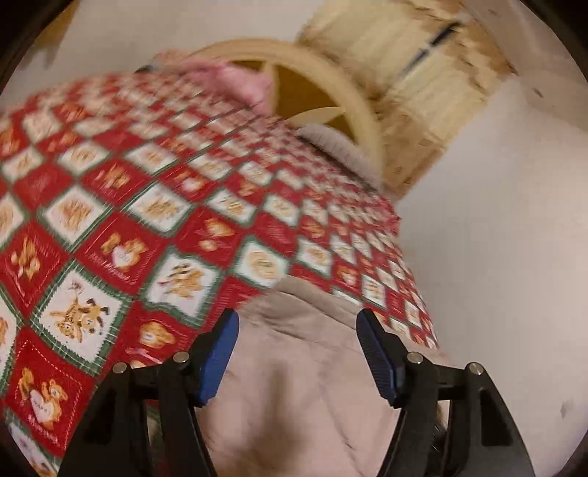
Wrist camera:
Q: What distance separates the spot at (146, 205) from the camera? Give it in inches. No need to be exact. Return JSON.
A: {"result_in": 10}
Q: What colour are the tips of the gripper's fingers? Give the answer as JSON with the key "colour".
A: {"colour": "blue"}
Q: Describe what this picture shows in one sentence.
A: A gripper with two blue-tipped fingers is held over a rumpled beige cloth on a bed with a patterned cover, with a wooden headboard and a pale wall behind it.
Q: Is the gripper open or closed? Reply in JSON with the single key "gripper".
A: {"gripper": "open"}
